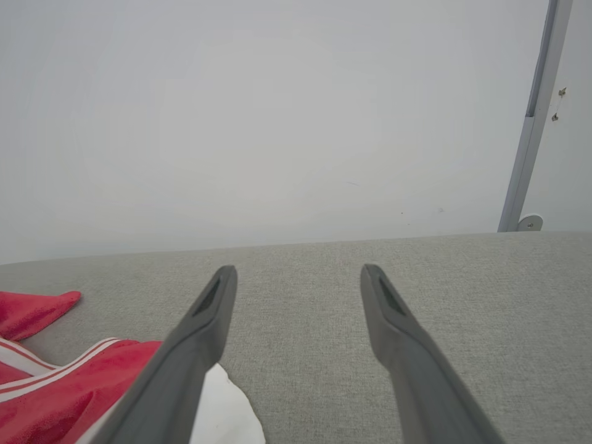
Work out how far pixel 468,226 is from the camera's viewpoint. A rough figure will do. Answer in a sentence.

Pixel 468,226 appears at a camera distance of 543 mm.

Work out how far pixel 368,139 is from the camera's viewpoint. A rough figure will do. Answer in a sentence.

Pixel 368,139 appears at a camera distance of 484 mm.

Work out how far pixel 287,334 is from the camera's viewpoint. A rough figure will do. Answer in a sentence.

Pixel 287,334 appears at a camera distance of 279 mm.

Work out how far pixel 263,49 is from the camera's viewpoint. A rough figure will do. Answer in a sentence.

Pixel 263,49 appears at a camera distance of 431 mm.

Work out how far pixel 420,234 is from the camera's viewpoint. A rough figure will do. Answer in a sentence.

Pixel 420,234 appears at a camera distance of 559 mm.

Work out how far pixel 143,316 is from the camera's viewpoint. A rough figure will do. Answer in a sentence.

Pixel 143,316 appears at a camera distance of 326 mm.

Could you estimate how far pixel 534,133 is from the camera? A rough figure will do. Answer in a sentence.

The depth at pixel 534,133 is 515 mm.

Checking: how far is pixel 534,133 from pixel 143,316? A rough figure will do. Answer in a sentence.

The distance from pixel 534,133 to pixel 143,316 is 652 mm.

